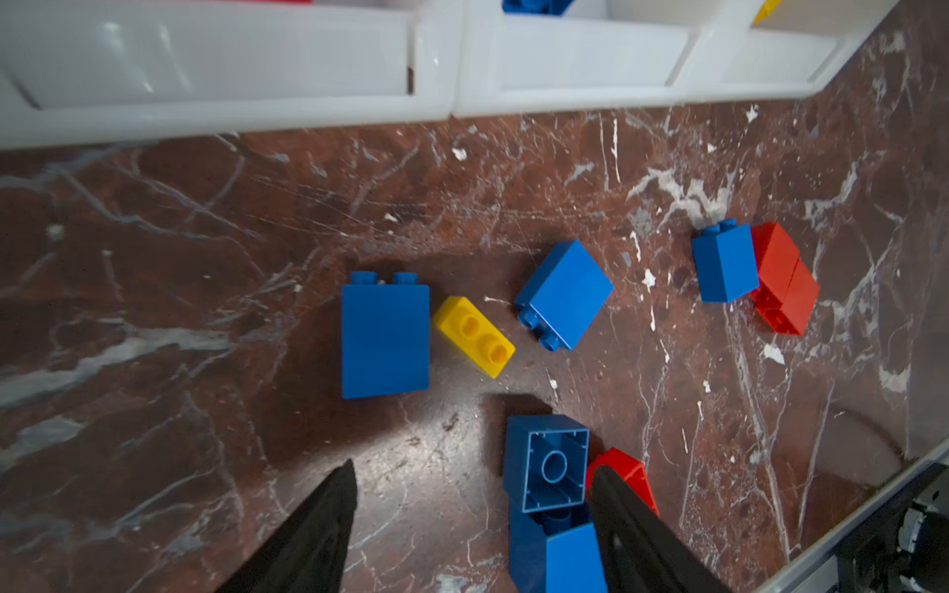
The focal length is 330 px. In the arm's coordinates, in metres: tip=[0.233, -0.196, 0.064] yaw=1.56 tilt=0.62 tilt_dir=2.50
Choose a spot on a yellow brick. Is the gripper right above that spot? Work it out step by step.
Yellow brick: pixel (473, 336)
Where the gripper would land: (424, 421)
Gap right in the picture: about 0.013 m
Gap up in the picture: about 0.036 m
Picture right, in the arm's axes = (cos(yaw), sin(yaw)) = (cos(1.56), sin(1.56)) = (0.011, 1.000)
Picture up, in the arm's axes = (-sin(yaw), cos(yaw)) = (-1.000, 0.011)
Move = gap right * picture right + gap up * picture up = 0.013 * (0.011, 1.000) + 0.036 * (-1.000, 0.011) = (-0.036, 0.013) m
Goal = tip + move = (0.233, -0.196) + (-0.036, 0.013) = (0.197, -0.183) m
Distance to move = sqrt((-0.036)^2 + 0.013^2) = 0.038 m
Lined up (within 0.02 m)? 0.038 >= 0.02, so no
